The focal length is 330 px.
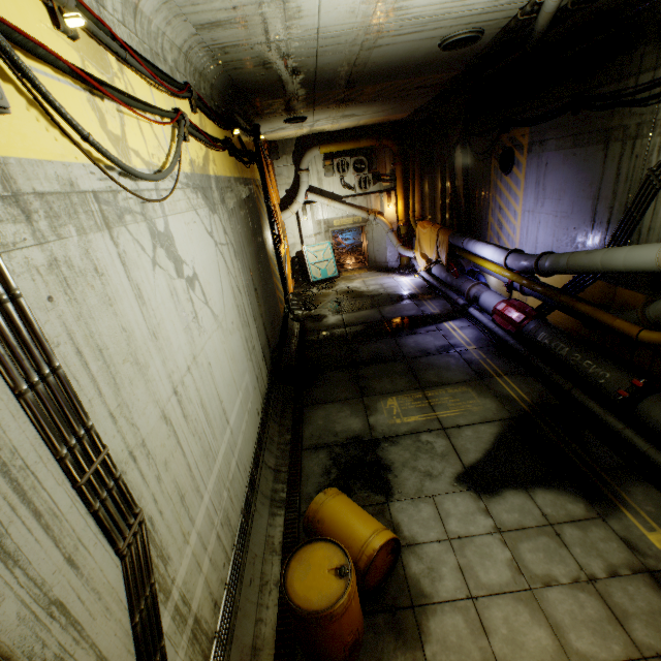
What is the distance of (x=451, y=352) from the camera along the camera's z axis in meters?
9.59

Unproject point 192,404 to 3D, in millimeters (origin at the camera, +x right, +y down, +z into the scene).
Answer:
(-1541, 825, 3693)

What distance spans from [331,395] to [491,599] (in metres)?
5.13

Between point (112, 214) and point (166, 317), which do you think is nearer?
point (112, 214)

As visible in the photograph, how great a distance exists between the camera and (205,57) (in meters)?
5.45

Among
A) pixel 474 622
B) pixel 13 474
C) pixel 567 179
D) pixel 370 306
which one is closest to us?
pixel 13 474

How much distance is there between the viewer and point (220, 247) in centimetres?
561

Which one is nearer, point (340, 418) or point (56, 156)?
point (56, 156)

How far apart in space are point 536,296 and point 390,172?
437 inches

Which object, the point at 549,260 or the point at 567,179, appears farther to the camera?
the point at 567,179

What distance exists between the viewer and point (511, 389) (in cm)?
772

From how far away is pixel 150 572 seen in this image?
250 cm

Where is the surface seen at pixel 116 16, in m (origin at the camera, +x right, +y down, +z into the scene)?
(-2.13, -3.13, 3.29)

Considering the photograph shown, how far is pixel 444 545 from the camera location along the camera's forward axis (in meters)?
4.79

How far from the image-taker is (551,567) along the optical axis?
435 centimetres

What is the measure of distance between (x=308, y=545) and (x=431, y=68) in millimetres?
10400

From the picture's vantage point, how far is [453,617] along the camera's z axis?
4.02 meters

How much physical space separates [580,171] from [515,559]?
27.9 feet

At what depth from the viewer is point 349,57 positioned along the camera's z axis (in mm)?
6578

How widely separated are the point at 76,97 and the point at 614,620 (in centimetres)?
740

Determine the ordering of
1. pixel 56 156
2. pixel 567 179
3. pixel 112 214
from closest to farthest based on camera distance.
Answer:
pixel 56 156, pixel 112 214, pixel 567 179

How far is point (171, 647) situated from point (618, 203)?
1017 centimetres

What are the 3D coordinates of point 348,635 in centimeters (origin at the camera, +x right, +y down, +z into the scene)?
(19, 328, 355)
